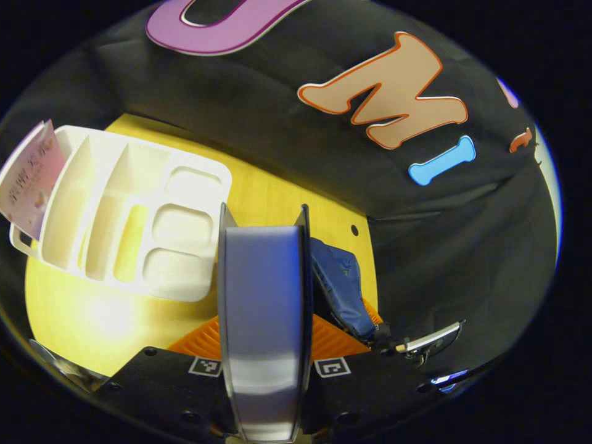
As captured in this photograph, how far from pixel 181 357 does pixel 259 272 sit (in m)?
0.062

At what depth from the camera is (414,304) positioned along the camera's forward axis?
778 millimetres

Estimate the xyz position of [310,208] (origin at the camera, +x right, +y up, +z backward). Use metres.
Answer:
(0.051, 0.054, -0.681)

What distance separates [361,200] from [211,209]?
575mm

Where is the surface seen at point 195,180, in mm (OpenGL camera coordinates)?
(-153, 75, -271)

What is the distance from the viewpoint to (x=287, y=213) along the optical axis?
60.3cm

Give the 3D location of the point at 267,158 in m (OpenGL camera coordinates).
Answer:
(-0.069, 0.188, -0.482)

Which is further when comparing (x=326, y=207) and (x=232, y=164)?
(x=326, y=207)

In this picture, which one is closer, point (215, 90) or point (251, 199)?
point (215, 90)

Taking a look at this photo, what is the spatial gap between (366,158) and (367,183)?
0.447 feet

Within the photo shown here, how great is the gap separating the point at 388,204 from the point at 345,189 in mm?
225

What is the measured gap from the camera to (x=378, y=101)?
0.284 m

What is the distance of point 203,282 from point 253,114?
0.360 metres

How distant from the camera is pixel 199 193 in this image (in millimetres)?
271

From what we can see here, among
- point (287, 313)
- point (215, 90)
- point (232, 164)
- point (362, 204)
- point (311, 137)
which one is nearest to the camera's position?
point (287, 313)

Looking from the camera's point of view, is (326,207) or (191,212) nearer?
(191,212)

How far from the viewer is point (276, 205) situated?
23.00 inches

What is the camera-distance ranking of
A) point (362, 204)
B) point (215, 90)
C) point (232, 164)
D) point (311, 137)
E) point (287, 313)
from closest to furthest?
point (287, 313), point (215, 90), point (311, 137), point (232, 164), point (362, 204)

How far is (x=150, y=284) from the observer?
0.196 m

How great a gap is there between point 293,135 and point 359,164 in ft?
0.662

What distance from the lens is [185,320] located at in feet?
1.045

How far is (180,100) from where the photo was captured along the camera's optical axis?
278mm

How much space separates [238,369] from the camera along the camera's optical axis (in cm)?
6.1
